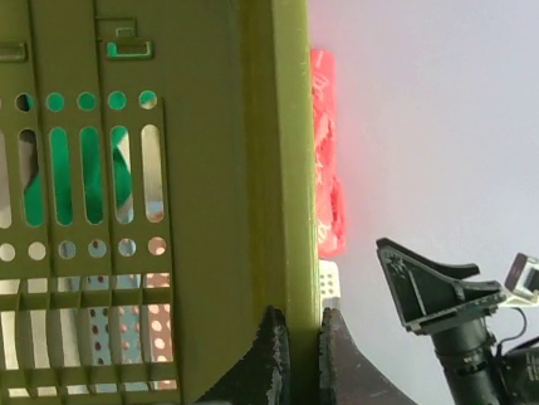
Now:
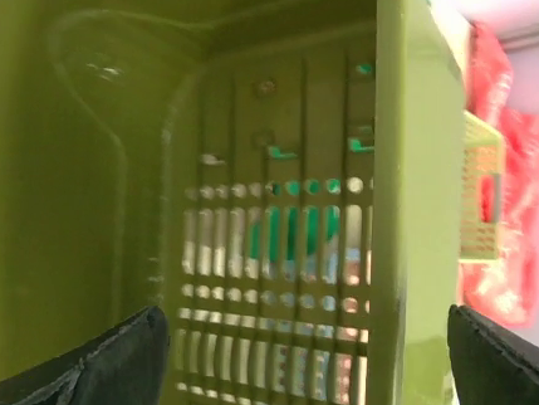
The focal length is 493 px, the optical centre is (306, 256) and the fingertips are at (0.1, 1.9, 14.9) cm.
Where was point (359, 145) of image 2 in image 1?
[116, 50]
